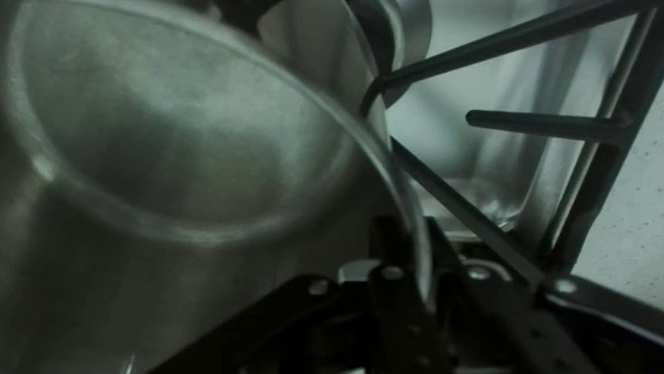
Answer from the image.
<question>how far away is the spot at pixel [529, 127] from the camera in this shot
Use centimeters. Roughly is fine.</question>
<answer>24 centimeters.</answer>
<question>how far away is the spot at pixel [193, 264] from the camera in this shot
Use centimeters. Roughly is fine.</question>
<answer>23 centimeters.</answer>
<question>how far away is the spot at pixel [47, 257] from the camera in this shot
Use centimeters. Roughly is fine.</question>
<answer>20 centimeters.</answer>
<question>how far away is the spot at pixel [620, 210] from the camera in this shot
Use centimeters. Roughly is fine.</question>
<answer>33 centimeters.</answer>
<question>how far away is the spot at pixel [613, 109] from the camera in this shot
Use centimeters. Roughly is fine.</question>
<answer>25 centimeters.</answer>
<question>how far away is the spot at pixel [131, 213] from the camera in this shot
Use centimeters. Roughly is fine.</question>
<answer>23 centimeters.</answer>
